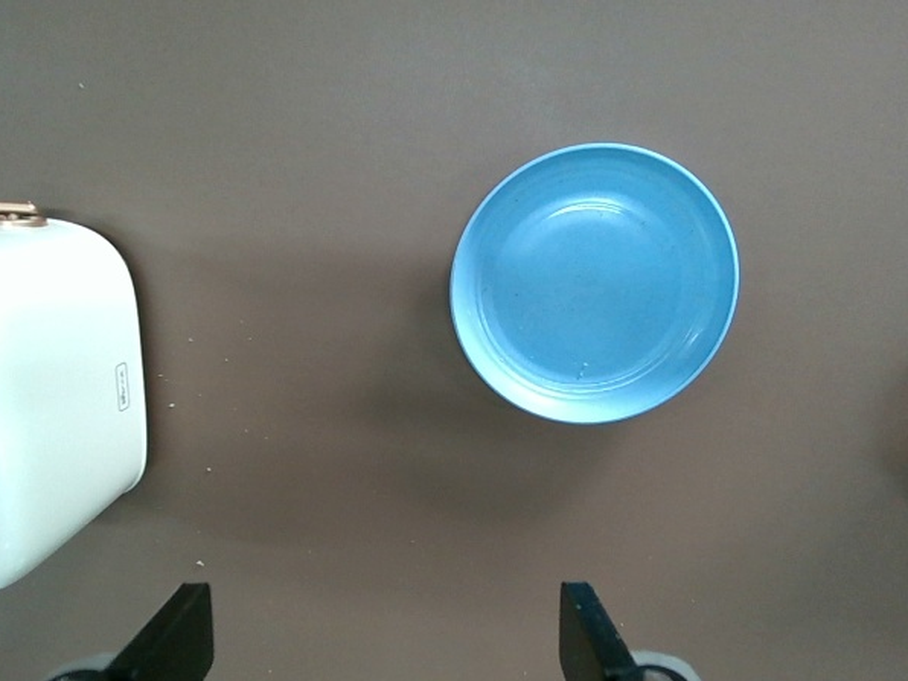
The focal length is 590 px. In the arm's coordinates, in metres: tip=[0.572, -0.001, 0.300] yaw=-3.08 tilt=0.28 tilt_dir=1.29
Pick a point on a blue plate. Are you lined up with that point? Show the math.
Blue plate: pixel (596, 282)
Spot straight below the gripper: (449, 314)
Error right in the picture ≈ 0.108 m
Error up in the picture ≈ 0.025 m
Picture right, in the arm's axes = (cos(yaw), sin(yaw)) = (cos(-3.08), sin(-3.08)) = (-0.998, -0.062)
Picture up, in the arm's axes = (-sin(yaw), cos(yaw)) = (0.062, -0.998)
Move = error right * picture right + error up * picture up = 0.108 * (-0.998, -0.062) + 0.025 * (0.062, -0.998) = (-0.106, -0.032) m
Target = tip + move = (0.572, -0.001) + (-0.106, -0.032) = (0.466, -0.033) m
Length of the move = sqrt((-0.106)^2 + (-0.032)^2) = 0.111 m
Lined up (within 0.02 m)? 0.111 >= 0.02, so no
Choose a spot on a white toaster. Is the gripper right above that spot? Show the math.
White toaster: pixel (40, 395)
Spot straight below the gripper: (449, 314)
Error right in the picture ≈ -0.247 m
Error up in the picture ≈ -0.019 m
Picture right, in the arm's axes = (cos(yaw), sin(yaw)) = (cos(-3.08), sin(-3.08)) = (-0.998, -0.062)
Picture up, in the arm's axes = (-sin(yaw), cos(yaw)) = (0.062, -0.998)
Move = error right * picture right + error up * picture up = -0.247 * (-0.998, -0.062) + (-0.019) * (0.062, -0.998) = (0.245, 0.034) m
Target = tip + move = (0.572, -0.001) + (0.245, 0.034) = (0.817, 0.033) m
Length of the move = sqrt(0.245^2 + 0.034^2) = 0.247 m
Lined up (within 0.02 m)? 0.247 >= 0.02, so no
